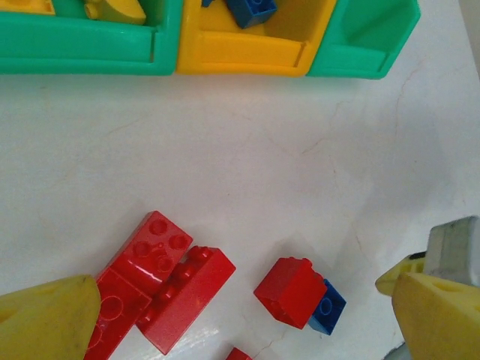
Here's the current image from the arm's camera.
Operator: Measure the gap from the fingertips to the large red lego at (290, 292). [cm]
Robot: About 12.9 cm.
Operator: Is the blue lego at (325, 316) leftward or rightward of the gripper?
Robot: Right.
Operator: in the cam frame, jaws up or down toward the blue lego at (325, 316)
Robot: Down.
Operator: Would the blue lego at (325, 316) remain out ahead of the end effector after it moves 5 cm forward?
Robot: Yep.
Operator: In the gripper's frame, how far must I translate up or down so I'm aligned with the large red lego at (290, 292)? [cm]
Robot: 9.1 cm down.
